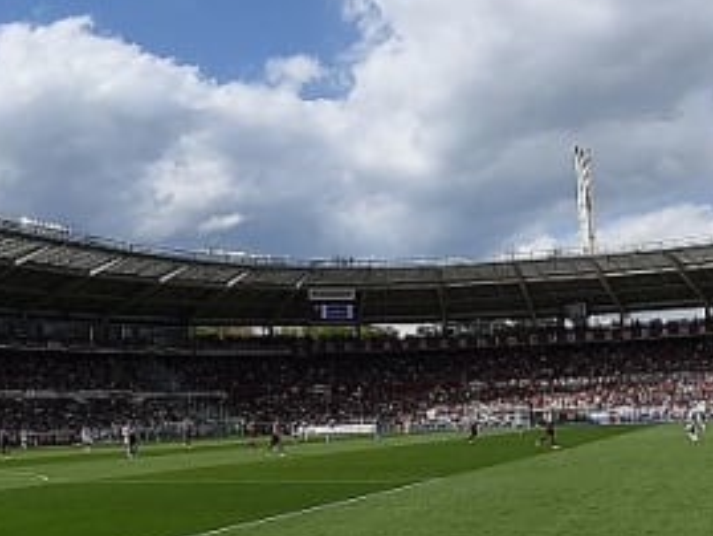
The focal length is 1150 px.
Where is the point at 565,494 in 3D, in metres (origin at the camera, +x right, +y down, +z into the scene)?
(4.33, 4.64, 23.85)

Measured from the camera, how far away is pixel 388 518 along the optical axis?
20840 millimetres

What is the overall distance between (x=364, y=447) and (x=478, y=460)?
65.3ft

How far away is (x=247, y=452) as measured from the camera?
5610 cm

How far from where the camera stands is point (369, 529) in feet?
63.1

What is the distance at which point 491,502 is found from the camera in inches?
902

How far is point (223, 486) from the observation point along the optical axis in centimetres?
3091

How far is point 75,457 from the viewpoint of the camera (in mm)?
55894

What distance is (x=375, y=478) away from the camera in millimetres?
31963

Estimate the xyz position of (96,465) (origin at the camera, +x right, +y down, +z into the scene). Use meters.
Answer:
(-10.29, 7.78, 46.43)

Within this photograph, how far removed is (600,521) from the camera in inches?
740

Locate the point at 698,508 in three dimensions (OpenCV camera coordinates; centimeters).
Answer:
(604, 420, 2033)

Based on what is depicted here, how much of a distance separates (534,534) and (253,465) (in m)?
25.8

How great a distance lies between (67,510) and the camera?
24948 millimetres
